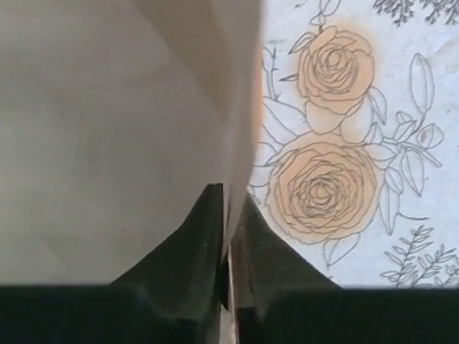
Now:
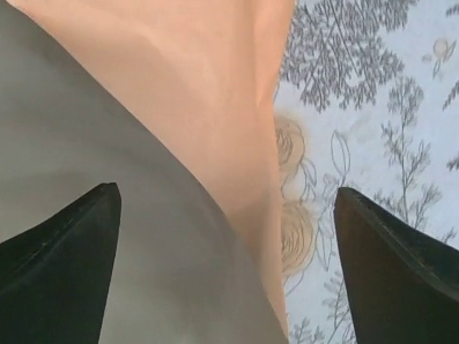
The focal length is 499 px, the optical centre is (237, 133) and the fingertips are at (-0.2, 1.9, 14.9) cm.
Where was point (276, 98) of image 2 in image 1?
[341, 3]
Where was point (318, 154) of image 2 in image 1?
[391, 82]
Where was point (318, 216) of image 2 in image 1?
[385, 165]
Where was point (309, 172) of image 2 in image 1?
[378, 107]
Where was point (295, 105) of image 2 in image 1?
[366, 14]
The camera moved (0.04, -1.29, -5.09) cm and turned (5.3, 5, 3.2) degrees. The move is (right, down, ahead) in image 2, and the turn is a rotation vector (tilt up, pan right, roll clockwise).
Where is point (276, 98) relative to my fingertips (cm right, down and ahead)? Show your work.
In image 1: (341, 3)
Lens distortion: small
With the camera's turn undone = (341, 3) rotated by (-5.3, -5, -3.2) degrees = (289, 48)
Shift in y = 48 - 98 = -50 px
Pixels from centre = 48 - 133 = -85 px
Depth = (focal length · move down - pixels from centre · move ahead) / shift = (499 · (-1.29) - (-85) · (-5.09)) / (-50) = (-643.71 - 432.65) / (-50) = -1076.36 / (-50) = 21.5 cm
Right of the camera = (x - centre x) · depth / focal length = (276 - 237) · 21.5 / 499 = 1.7 cm
Down from the camera = (y - centre y) · depth / focal length = (98 - 133) · 21.5 / 499 = -1.5 cm
From the fingertips = (right, down, depth) - fingertips = (1.7, -1.5, 21.5) - (-0.2, 1.9, 14.9) = (1.9, -3.4, 6.6) cm
Between the fingers? no
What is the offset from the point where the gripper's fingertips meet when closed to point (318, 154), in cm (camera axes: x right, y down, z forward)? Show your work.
In image 1: (391, 82)
Lens distortion: small
With the camera's turn undone = (391, 82) rotated by (-5.3, -5, -3.2) degrees = (342, 122)
Shift in y = 122 - 154 = -32 px
Pixels from centre = 122 - 133 = -11 px
Depth = (focal length · move down - pixels from centre · move ahead) / shift = (499 · (-1.29) - (-11) · (-5.09)) / (-32) = (-643.71 - 55.99) / (-32) = -699.7 / (-32) = 21.9 cm
Right of the camera = (x - centre x) · depth / focal length = (318 - 237) · 21.9 / 499 = 3.6 cm
Down from the camera = (y - centre y) · depth / focal length = (154 - 133) · 21.9 / 499 = 0.9 cm
From the fingertips = (right, down, depth) - fingertips = (3.6, 0.9, 21.9) - (-0.2, 1.9, 14.9) = (3.8, -1.0, 7.0) cm
Between the fingers? no
